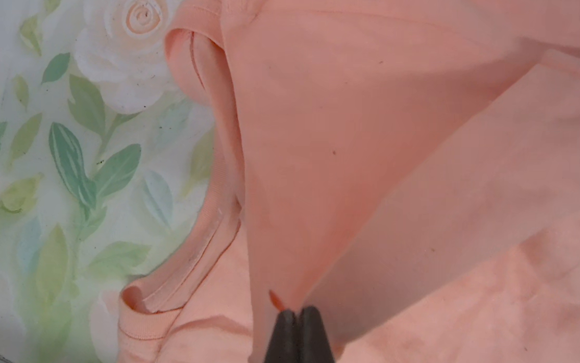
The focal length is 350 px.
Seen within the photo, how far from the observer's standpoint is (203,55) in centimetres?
19.6

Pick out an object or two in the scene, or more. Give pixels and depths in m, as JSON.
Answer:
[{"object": "neckline", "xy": [191, 258], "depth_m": 0.213}]

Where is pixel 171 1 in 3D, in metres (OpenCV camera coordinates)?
(-0.079, -0.113, 0.225)

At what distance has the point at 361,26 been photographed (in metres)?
0.18

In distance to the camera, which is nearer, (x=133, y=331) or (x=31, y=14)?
(x=133, y=331)

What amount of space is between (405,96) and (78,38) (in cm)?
22.7

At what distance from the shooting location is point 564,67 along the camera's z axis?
0.515 ft

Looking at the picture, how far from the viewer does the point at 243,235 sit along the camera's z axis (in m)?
0.21

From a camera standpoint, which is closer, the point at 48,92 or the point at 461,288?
the point at 461,288

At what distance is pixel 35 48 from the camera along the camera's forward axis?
25.4cm

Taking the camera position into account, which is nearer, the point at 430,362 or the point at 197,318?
the point at 430,362

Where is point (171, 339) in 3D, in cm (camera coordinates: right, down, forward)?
(-6.7, 8.2, 21.5)

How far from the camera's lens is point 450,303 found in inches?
7.06

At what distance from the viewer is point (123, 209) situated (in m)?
0.24

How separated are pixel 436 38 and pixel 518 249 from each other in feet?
0.35

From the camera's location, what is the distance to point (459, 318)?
0.18 m

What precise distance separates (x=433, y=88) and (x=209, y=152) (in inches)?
5.35

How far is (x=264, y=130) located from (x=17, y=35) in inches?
8.38
